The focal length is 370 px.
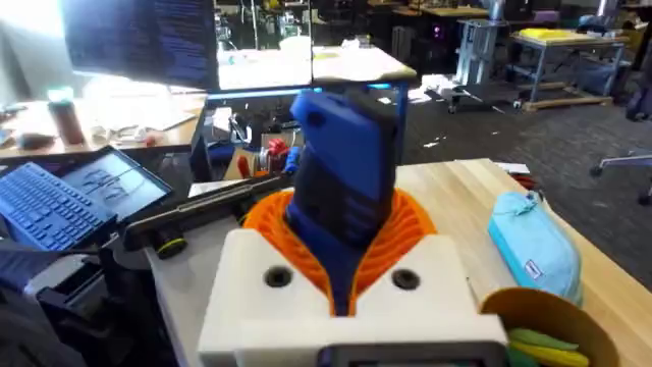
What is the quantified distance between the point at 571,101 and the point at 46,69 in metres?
4.514

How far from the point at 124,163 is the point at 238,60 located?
1.792 m

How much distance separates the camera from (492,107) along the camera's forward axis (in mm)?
3749

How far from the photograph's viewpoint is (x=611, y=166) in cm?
265.5

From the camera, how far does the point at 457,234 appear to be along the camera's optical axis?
72.4 cm

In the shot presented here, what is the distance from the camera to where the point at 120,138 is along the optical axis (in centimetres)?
140.7

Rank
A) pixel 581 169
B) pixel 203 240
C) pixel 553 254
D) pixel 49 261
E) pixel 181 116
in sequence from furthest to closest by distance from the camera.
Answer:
pixel 581 169, pixel 181 116, pixel 553 254, pixel 49 261, pixel 203 240

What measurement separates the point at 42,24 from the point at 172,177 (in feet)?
5.169

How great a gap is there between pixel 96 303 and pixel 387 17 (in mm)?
5109

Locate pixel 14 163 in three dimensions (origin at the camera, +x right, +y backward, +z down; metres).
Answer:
(-1.069, -1.259, -0.050)

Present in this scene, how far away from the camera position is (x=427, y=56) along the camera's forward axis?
4.664m

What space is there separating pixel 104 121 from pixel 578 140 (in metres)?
3.358

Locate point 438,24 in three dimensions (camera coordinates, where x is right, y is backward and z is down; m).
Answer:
(1.303, -4.491, -1.850)

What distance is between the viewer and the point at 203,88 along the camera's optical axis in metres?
1.403

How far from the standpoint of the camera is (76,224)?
0.737m

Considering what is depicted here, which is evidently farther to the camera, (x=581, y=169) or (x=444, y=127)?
(x=444, y=127)

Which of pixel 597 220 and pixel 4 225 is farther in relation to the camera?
pixel 597 220

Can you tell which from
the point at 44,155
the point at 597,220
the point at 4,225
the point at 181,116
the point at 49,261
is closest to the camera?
the point at 49,261

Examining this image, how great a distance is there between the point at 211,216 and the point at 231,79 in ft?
6.798

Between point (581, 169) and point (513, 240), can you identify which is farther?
point (581, 169)

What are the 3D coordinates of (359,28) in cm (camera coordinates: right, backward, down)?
(38.1, -496.1, -200.2)

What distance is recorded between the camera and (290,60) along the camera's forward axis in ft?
8.408

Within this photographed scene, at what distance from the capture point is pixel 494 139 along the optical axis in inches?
122.30
